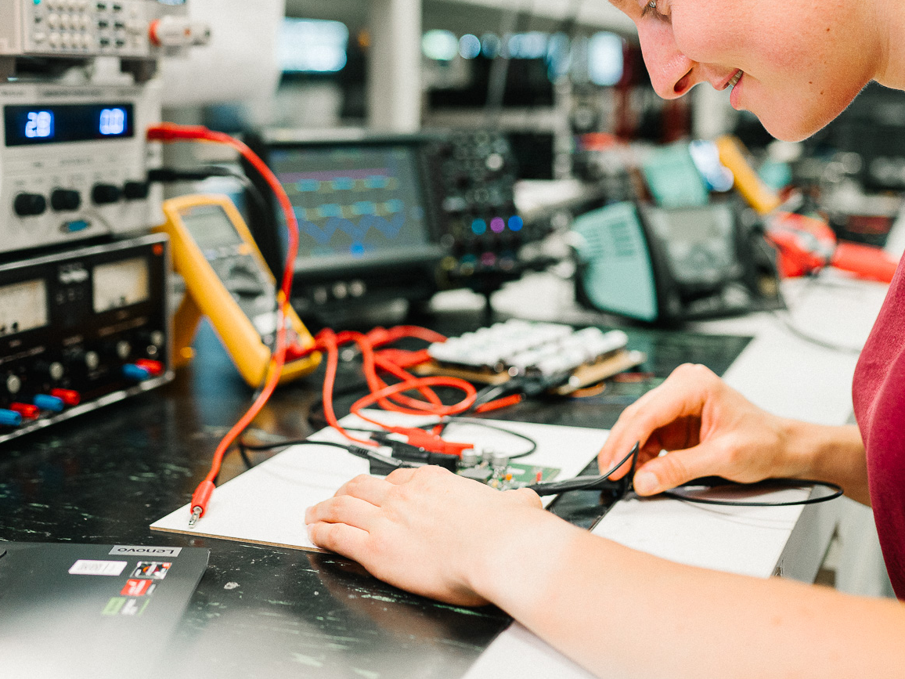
**I'm wondering whether the yellow multimeter is less wide than 4.1 cm.**
No.

**Can you tell how far the yellow multimeter is from the camera (centimetres)?**
109.1 cm.

**What is the true 3D distance from the white laminate board at [331, 468] to the yellow multimeter at [227, 287] (centimetres)?**
25.8 cm.

**Work out how long the white laminate board at [331, 468] is. Report lengths in centimetres.**
30.3 cm.

